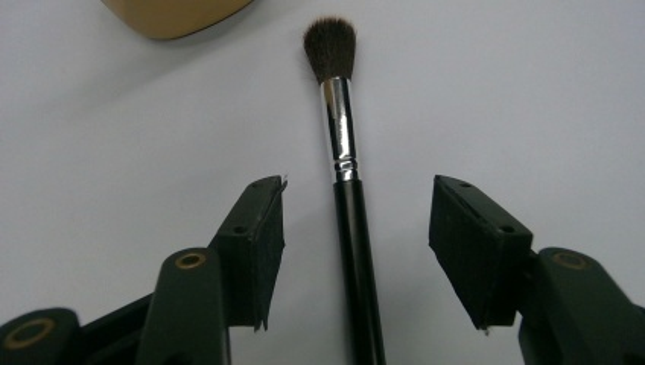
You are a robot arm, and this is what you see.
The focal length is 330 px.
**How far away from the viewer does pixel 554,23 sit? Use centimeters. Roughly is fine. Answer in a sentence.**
I'd estimate 16 cm.

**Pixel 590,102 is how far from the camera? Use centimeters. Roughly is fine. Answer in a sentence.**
It's roughly 14 cm from the lens.

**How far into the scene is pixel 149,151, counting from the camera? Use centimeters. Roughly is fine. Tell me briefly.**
14 cm.

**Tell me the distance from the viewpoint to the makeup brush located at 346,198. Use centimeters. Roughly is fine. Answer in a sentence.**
It's about 13 cm away.

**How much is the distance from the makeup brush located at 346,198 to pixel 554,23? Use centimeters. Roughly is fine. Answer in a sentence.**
I get 13 cm.

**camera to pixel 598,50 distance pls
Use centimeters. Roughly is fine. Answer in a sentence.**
That's 15 cm.

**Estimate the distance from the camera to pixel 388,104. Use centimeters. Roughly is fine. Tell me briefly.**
Maybe 15 cm.

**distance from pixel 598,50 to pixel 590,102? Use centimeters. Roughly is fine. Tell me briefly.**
Around 3 cm.

